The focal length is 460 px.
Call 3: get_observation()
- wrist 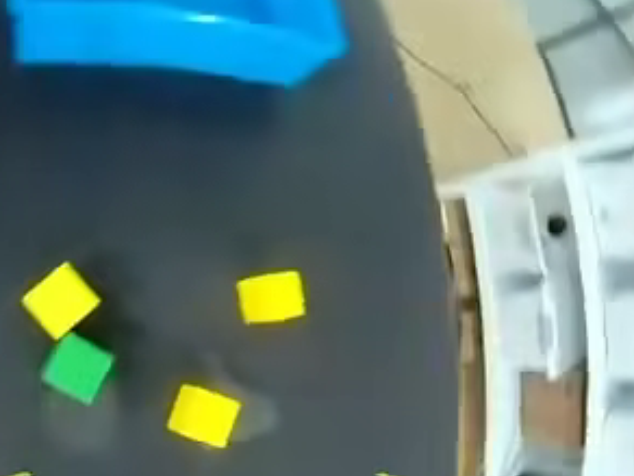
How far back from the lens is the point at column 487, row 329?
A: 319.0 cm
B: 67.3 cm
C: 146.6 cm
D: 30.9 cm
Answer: C
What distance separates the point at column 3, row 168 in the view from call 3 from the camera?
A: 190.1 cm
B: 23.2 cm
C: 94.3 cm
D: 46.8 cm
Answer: B
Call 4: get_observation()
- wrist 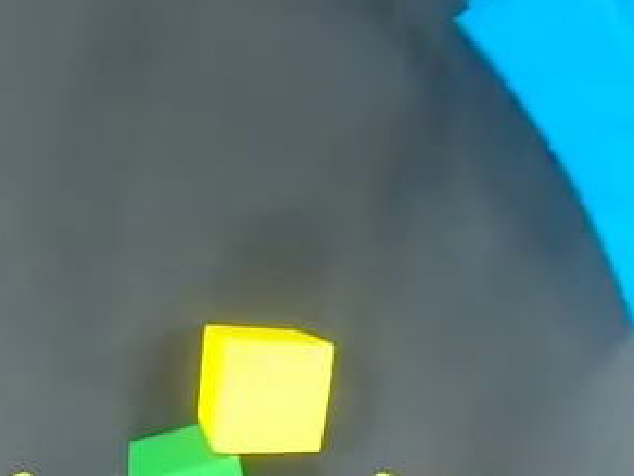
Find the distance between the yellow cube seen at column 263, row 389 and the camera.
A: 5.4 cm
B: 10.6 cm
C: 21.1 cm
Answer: B
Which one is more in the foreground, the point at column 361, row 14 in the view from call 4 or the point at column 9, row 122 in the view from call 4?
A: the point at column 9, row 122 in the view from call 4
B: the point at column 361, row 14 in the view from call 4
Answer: A
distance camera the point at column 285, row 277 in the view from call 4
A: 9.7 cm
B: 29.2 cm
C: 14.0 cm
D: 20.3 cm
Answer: C
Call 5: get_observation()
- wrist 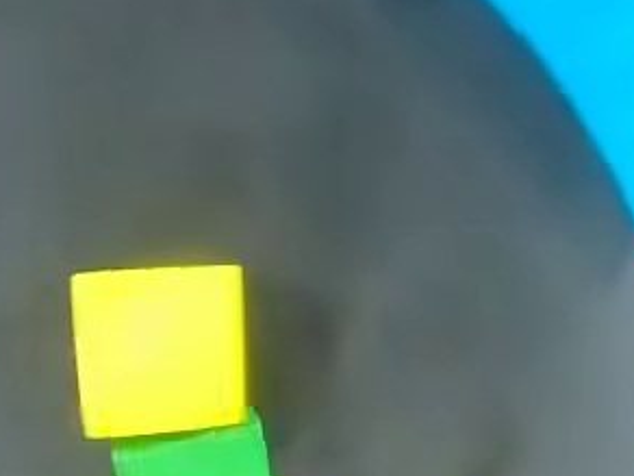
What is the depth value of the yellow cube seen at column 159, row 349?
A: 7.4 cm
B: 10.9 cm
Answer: A
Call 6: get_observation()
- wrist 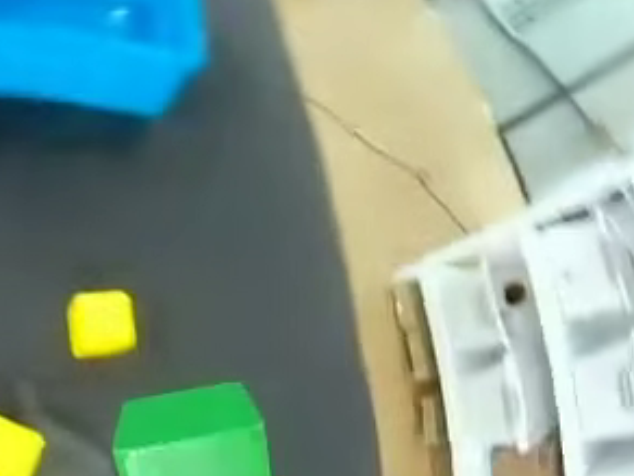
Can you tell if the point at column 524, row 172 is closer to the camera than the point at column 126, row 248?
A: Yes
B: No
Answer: B
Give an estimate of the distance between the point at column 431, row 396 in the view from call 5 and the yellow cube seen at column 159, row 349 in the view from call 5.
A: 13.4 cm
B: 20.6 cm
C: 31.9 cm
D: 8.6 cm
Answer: D
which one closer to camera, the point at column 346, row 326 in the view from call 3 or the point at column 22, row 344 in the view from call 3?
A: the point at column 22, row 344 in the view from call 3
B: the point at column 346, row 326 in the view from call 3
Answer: A
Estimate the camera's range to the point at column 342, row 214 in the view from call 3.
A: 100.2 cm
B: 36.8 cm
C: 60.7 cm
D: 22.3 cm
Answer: B
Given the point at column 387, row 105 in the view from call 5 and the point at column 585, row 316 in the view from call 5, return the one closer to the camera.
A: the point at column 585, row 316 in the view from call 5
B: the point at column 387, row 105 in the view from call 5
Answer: B
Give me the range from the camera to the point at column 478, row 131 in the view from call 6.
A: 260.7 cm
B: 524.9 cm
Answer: A
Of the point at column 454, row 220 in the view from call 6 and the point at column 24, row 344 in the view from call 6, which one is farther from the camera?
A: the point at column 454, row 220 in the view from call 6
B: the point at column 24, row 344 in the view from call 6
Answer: A
